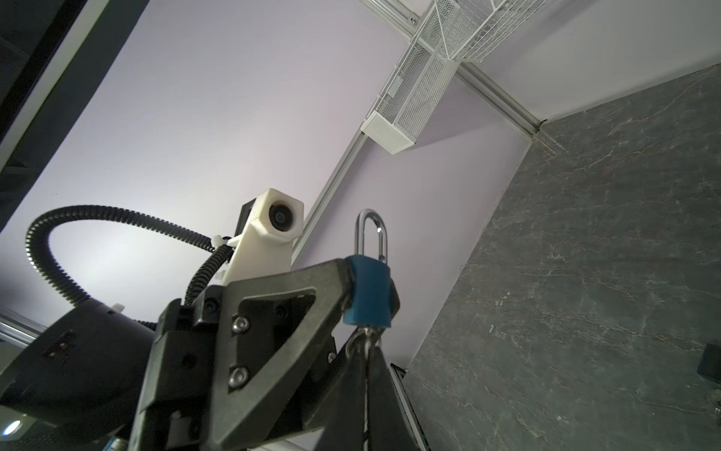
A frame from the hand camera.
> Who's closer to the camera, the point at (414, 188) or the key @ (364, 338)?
the key @ (364, 338)
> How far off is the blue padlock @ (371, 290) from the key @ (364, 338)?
1.7 cm
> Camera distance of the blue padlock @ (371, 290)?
10.1 cm
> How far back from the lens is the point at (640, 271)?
31.5 cm
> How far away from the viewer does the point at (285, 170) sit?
62.6 cm
